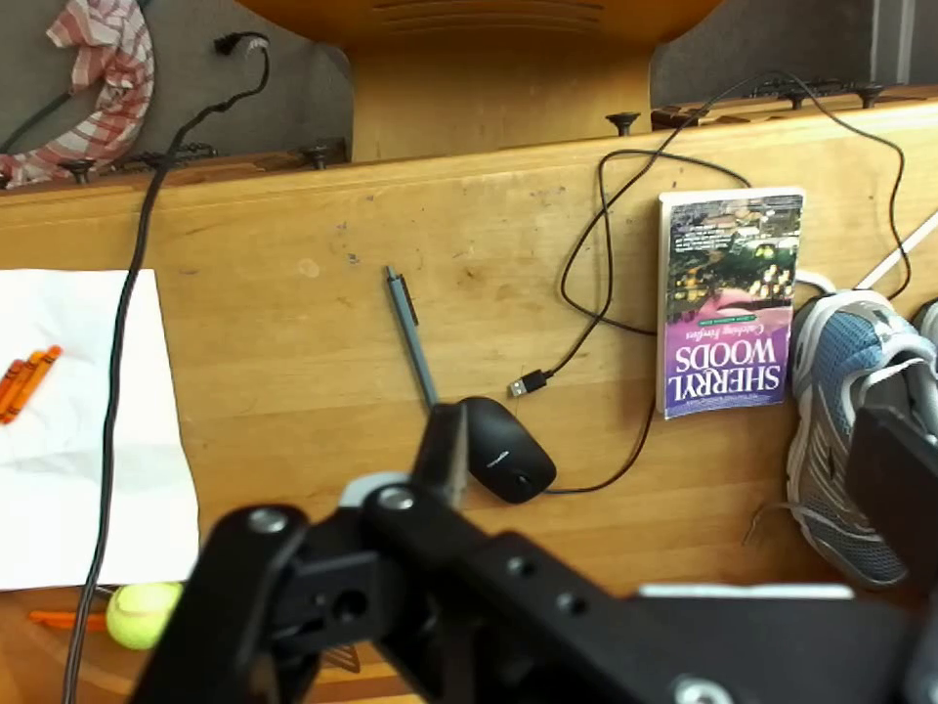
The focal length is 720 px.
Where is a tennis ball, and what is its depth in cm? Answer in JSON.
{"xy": [142, 613], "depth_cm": 59.8}
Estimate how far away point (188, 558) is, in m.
0.613
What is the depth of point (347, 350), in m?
0.575
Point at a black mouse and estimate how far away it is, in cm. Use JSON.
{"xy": [507, 450], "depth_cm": 58.3}
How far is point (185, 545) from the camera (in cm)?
61.2
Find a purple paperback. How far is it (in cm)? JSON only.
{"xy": [730, 304], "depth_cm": 53.4}
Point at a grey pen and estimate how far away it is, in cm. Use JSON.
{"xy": [409, 328], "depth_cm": 56.2}
